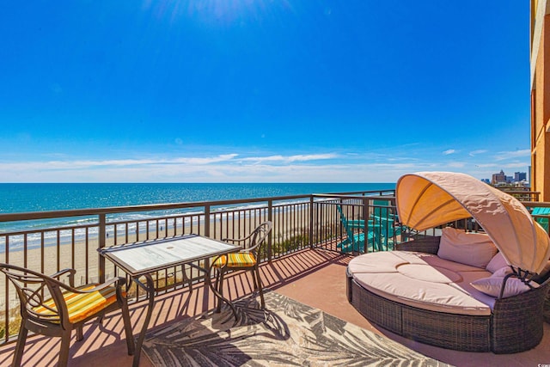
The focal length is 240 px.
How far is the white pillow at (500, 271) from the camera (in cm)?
200.2
